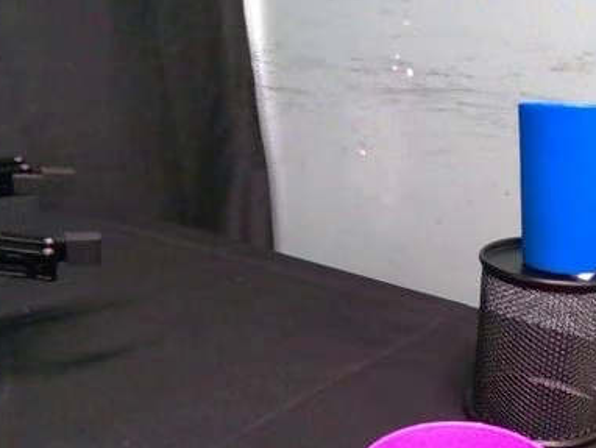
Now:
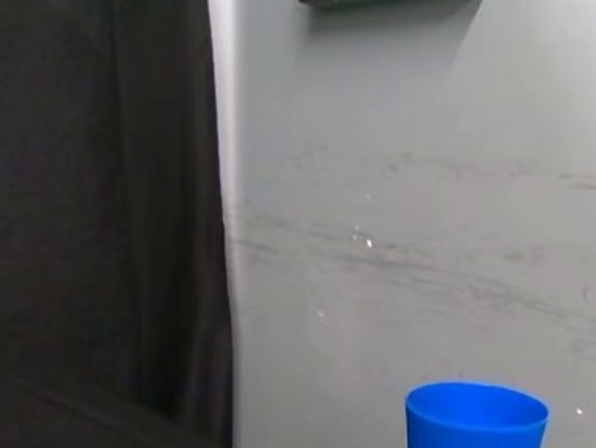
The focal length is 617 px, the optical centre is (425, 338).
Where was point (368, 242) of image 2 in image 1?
[409, 71]
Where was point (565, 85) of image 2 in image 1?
out of view
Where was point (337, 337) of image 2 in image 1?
[380, 174]
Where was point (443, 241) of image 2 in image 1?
[487, 60]
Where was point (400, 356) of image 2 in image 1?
[445, 185]
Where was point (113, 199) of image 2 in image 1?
[149, 40]
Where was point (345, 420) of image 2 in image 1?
[392, 256]
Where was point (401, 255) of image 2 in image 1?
[443, 80]
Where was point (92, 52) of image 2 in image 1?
out of view
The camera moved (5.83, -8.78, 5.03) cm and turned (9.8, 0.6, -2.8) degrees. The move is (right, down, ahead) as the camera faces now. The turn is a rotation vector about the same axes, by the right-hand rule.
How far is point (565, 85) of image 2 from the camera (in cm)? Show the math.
In image 1: out of view, so can't triangulate
Depth by eye: about 63.0 cm
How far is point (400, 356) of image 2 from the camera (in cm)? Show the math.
In image 1: (445, 185)
Lens distortion: small
Without the rotation = (445, 185) rotated by (-9.8, -0.6, 2.8) degrees = (443, 294)
Disparity in y = 294 - 356 = -62 px
Pixels from centre = 294 - 338 = -44 px
Depth = (focal length * move down - pixels from centre * move ahead) / disparity = (617 * (-8.78) - (-44) * 5.03) / (-62) = (-5417.26 - (-221.32)) / (-62) = -5195.94 / (-62) = 83.8 cm
